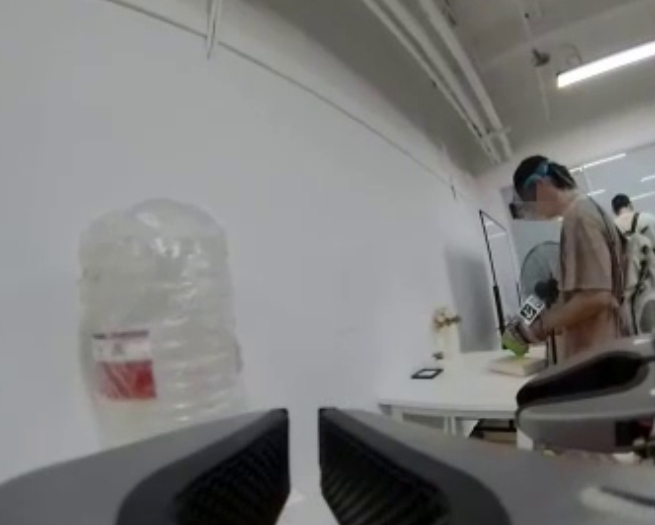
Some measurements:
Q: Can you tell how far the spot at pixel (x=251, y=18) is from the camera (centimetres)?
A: Approx. 105.3 cm
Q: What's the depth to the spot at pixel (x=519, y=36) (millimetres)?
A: Approx. 2364 mm
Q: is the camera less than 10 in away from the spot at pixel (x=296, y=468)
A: No
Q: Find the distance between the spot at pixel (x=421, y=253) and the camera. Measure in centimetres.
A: Approx. 171.3 cm
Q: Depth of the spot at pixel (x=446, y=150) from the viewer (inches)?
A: Approx. 114.3 in
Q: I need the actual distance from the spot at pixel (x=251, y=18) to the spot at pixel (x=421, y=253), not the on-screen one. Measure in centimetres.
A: Approx. 148.8 cm
